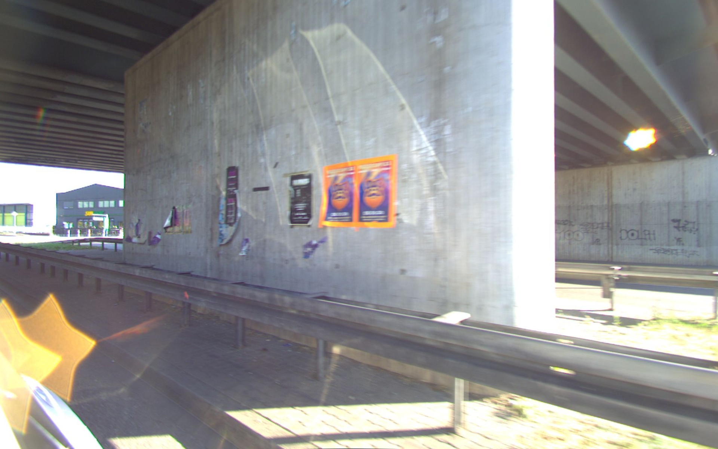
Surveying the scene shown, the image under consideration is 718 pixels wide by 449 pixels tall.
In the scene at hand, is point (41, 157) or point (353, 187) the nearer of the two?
point (353, 187)

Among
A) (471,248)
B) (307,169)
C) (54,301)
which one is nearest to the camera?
(471,248)

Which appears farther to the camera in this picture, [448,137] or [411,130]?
[411,130]

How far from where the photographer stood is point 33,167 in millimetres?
21472

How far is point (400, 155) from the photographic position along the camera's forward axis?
3.43 meters

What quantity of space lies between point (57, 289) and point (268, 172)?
7135mm

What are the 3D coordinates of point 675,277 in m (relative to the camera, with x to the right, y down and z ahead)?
(5.09, 0.83, 5.90)

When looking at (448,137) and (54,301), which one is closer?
(448,137)

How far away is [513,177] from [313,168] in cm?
212

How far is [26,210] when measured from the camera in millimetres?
72798

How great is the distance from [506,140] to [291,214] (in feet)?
8.24

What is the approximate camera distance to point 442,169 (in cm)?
318

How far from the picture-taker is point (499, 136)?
296cm

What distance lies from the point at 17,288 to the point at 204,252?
655cm

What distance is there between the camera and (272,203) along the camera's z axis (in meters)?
4.67

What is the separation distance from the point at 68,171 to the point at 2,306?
18.9 m

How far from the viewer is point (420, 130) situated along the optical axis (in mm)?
3321

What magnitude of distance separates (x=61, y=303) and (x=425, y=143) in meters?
7.42

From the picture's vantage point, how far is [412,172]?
11.1 feet

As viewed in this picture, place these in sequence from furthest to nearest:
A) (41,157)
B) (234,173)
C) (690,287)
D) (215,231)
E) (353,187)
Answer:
(41,157) > (690,287) > (215,231) > (234,173) > (353,187)

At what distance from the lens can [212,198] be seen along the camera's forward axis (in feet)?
18.7

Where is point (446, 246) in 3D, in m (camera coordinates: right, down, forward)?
(0.79, 0.19, 3.15)

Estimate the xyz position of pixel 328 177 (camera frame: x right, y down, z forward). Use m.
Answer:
(-0.28, -0.48, 4.04)
